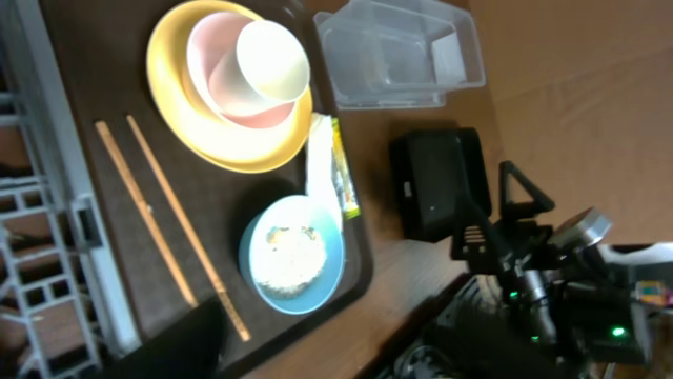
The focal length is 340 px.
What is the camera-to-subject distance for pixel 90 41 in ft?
0.939

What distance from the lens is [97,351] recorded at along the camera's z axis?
0.827 feet

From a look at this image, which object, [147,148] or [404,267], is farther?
[404,267]

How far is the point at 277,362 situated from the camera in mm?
368

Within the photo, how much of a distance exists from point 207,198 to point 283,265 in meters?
0.108

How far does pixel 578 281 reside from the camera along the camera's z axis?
0.362m

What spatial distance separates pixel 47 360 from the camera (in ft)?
0.766

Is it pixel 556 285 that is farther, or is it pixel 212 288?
pixel 556 285

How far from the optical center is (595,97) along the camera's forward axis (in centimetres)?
75.2

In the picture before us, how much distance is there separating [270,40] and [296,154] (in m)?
0.128

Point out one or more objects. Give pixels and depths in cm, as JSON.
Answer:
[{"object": "pale pink bowl", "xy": [211, 42], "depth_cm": 32.1}, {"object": "white cup", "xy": [271, 58], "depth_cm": 30.9}]

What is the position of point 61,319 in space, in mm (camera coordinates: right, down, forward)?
(-198, 92, 240)

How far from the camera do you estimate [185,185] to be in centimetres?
32.5

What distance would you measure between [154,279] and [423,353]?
0.393 m

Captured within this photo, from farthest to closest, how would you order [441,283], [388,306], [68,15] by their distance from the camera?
[441,283]
[388,306]
[68,15]

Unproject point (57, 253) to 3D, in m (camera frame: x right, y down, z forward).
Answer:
(-0.205, 0.046, 0.246)

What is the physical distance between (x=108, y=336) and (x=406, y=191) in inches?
16.59

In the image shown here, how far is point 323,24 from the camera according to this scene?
460mm
